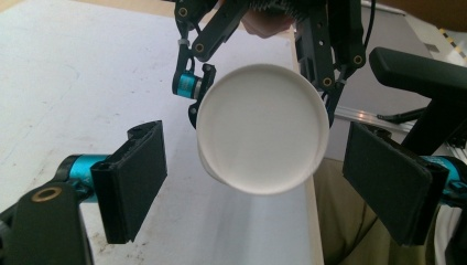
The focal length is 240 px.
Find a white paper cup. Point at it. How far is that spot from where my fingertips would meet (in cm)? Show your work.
Where the fingertips would meet: at (253, 148), depth ≈ 11.4 cm
White paper cup: at (263, 124), depth ≈ 10.3 cm
Forward = object depth - fingertip depth = 10.3 - 11.4 = -1.1 cm
Right of the fingertips ≈ 0.3 cm
Down from the fingertips ≈ -1.1 cm
Straight-line distance = √(forward² + right² + down²) = √((-1.1)² + 0.3² + (-1.1)²) = 1.6 cm
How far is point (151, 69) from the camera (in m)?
0.349
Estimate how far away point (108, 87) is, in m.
0.313
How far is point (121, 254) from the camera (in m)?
0.191
